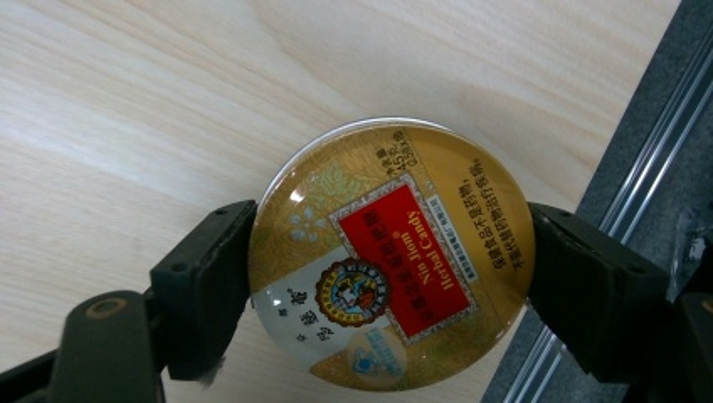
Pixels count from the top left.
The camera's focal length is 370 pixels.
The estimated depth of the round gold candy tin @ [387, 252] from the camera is 0.076m.
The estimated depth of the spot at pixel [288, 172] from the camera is 0.072m.
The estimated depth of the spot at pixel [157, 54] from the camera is 0.104m.
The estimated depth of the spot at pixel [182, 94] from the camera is 0.107m.
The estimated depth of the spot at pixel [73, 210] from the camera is 0.109m.
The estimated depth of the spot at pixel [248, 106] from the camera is 0.110m.
